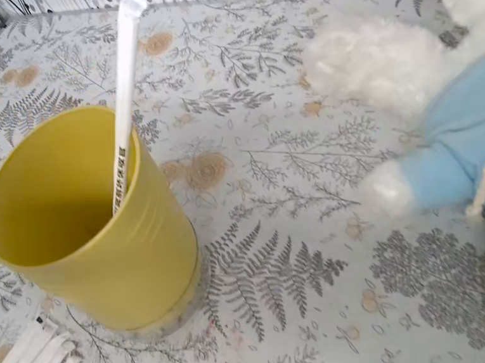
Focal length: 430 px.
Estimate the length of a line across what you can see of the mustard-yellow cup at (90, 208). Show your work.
Actual size ≈ 16.2 cm
Opposite edges: (8, 156), (199, 278)
Size in pixels = √((199 − 8)² + (278 − 156)²) = 227 px
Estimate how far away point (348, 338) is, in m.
0.312
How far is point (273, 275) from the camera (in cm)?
35.5
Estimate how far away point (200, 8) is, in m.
0.558
